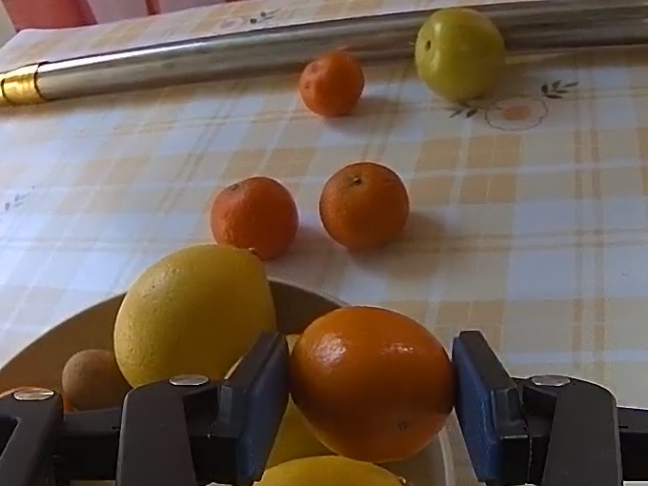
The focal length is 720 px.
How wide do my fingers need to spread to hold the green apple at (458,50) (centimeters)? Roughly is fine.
5cm or so.

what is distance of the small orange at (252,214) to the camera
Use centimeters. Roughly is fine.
It's roughly 30cm from the lens.

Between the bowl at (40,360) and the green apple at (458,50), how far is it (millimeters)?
~241mm

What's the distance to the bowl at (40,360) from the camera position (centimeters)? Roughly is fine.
26cm.

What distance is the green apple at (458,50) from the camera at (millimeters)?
That's 349mm.

